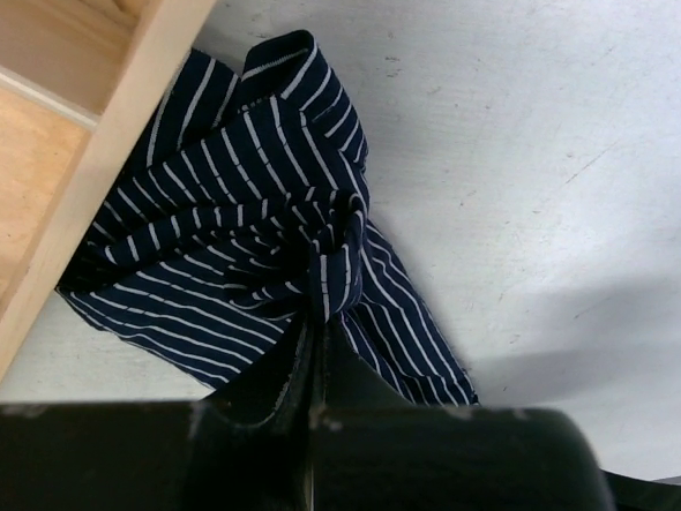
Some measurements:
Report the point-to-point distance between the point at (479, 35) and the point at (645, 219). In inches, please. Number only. 5.1
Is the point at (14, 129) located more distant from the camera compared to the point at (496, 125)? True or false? False.
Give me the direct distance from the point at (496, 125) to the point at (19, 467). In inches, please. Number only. 6.2
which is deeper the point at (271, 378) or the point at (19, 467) point at (271, 378)
